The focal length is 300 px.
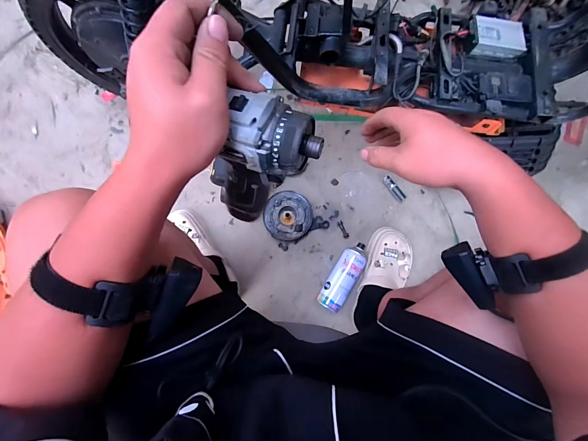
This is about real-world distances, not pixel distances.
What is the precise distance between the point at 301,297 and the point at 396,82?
1.827 feet

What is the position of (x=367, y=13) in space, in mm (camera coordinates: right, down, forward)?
(148, -415, 602)

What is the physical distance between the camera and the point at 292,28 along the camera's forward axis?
0.56m

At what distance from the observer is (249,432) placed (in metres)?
0.23

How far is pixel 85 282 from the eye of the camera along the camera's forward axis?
0.22 metres

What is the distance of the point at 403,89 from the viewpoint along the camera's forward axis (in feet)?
1.88

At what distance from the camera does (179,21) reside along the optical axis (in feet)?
0.64

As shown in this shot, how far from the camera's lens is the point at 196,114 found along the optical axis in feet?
0.64

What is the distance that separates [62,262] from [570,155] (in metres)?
1.22

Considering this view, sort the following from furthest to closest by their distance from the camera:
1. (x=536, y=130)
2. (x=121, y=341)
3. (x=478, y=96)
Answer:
1. (x=536, y=130)
2. (x=478, y=96)
3. (x=121, y=341)

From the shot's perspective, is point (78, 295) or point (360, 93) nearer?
point (78, 295)

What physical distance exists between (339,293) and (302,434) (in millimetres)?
521

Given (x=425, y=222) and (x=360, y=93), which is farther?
(x=425, y=222)

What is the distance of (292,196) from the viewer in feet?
2.64

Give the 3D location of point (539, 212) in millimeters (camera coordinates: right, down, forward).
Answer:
(206, -6, 253)

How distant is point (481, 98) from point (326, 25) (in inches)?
12.43

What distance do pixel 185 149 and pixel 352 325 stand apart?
0.70 meters

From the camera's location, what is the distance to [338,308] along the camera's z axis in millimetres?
757

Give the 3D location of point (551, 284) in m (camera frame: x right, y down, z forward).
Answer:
(0.219, 0.054, 0.257)

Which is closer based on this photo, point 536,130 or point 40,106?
point 536,130

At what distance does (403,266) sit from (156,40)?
27.99 inches

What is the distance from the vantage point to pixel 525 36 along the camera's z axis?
1.926 ft

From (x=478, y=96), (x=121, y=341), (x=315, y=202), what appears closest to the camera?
(x=121, y=341)
